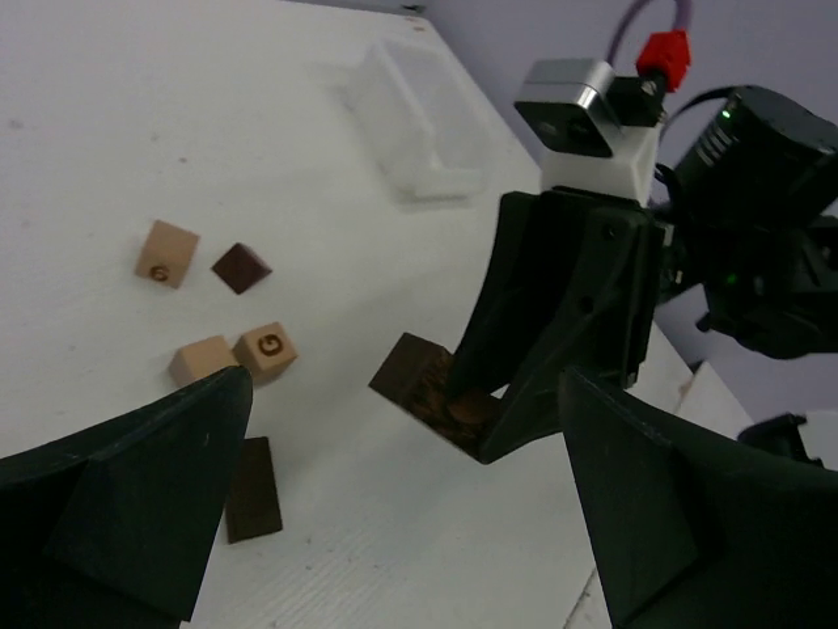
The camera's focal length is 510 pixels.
Query: The dark brown block at x=240, y=267: nearer than 0.4 m to the end effector's fingertips? Answer in JSON.
Result: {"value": true}
Query: Side offset from my fingertips to the plain tan block at x=197, y=361 in m? Answer in JSON. Count right as positive.
Result: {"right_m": -0.134}
Query: What lateral correction lines the TCP up with the plain tan cube at x=170, y=245 in m? Answer in JSON. Positive means right.
Result: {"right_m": -0.164}
Query: what's the forward distance to the plain tan block at x=197, y=361 from the fingertips along the tool axis
(Unit: m) Answer in JSON.
Result: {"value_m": 0.111}
